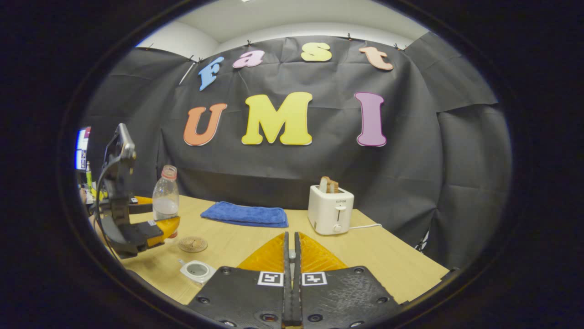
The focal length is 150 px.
quick check: the point at (327, 98) or the point at (171, 156) closer to cam?
Options: the point at (327, 98) | the point at (171, 156)
Answer: the point at (327, 98)
Find the depth of the point at (253, 60).
Options: 342.9 centimeters | 71.8 centimeters | 203.6 centimeters | 120.9 centimeters
Answer: 71.8 centimeters
So how far is the round coaster at (192, 244) from the folded blue towel at (246, 214)?
Options: 234.0 centimeters | 56.2 centimeters | 27.6 centimeters | 114.7 centimeters
Answer: 27.6 centimeters
please estimate depth for the point at (259, 119)
Options: 146.4 centimeters | 320.0 centimeters | 67.0 centimeters
Answer: 67.0 centimeters
Work out how far the wooden table at (374, 256) is from the camera's viewpoint.
Options: 27.0 centimeters | 14.8 centimeters
Answer: 27.0 centimeters
What's the z-distance of the round coaster at (192, 244) from the camera?
Options: 120.3 centimeters | 246.9 centimeters | 58.6 centimeters | 28.5 centimeters
Answer: 28.5 centimeters
Estimate the camera's range to the white toaster at (331, 210).
Options: 20.1 centimeters | 40.8 centimeters
Answer: 40.8 centimeters
